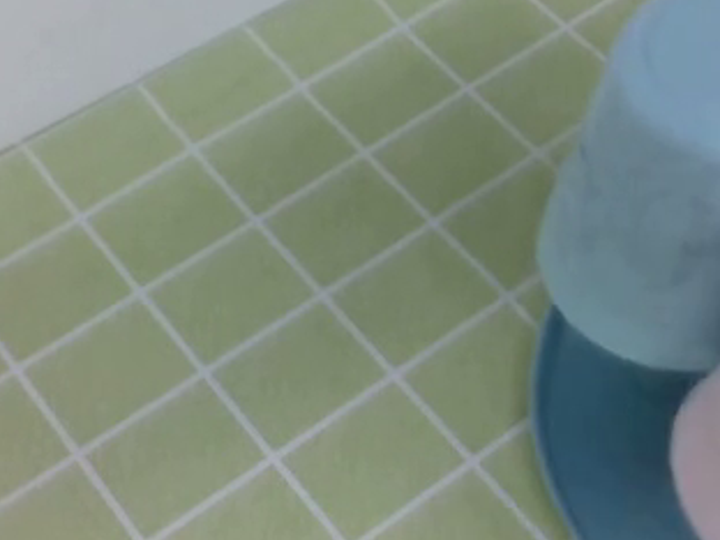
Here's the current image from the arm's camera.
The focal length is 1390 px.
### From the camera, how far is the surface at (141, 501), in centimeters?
about 47.2 cm

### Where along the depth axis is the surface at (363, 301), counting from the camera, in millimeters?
about 517 mm

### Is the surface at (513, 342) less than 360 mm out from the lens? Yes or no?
no

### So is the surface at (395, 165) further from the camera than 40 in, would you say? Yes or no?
no

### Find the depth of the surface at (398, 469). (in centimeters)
about 47.4 cm

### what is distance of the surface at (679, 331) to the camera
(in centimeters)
about 39.1 cm

